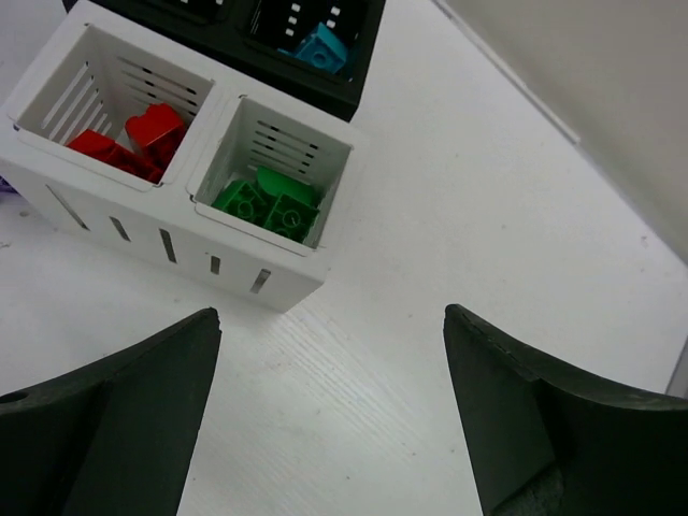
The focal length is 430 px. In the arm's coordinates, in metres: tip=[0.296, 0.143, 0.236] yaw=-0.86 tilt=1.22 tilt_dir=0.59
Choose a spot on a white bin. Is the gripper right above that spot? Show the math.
White bin: pixel (103, 67)
Where the gripper would land: (256, 366)
Error right in the picture ~ -0.119 m
Error up in the picture ~ 0.172 m
Picture right, in the arm's axes = (cos(yaw), sin(yaw)) = (cos(-0.86), sin(-0.86)) = (0.652, -0.758)
Picture up, in the arm's axes = (-sin(yaw), cos(yaw)) = (0.758, 0.652)
Move = error right * picture right + error up * picture up = -0.119 * (0.652, -0.758) + 0.172 * (0.758, 0.652) = (0.053, 0.202) m
Goal = tip + move = (0.296, 0.143) + (0.053, 0.202) = (0.349, 0.345) m
Length of the move = sqrt(0.053**2 + 0.202**2) = 0.209 m
Lined up (within 0.02 m)? 0.209 >= 0.02, so no
